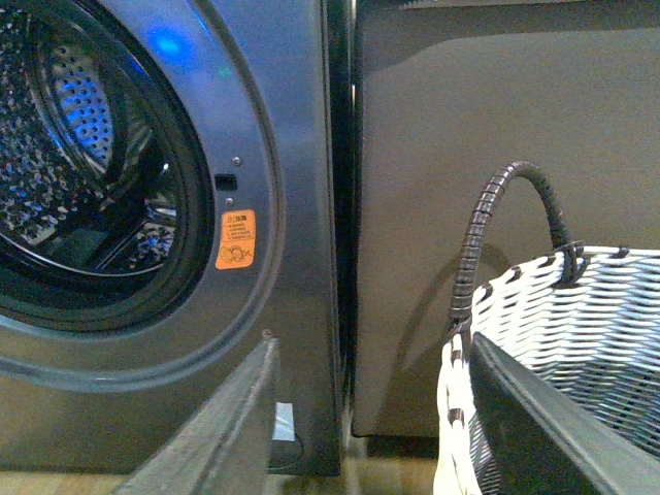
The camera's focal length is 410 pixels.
the dark wrapped handle @ x=483, y=211 depth estimate (mm): 225
the white woven basket @ x=578, y=308 camera range (mm): 325
shallower of the spot at pixel x=221, y=113 and the spot at pixel x=634, y=430: spot at pixel x=221, y=113
the spot at pixel x=241, y=39 distance to camera (mm): 281
estimated depth of the spot at pixel x=100, y=472 (mm): 567
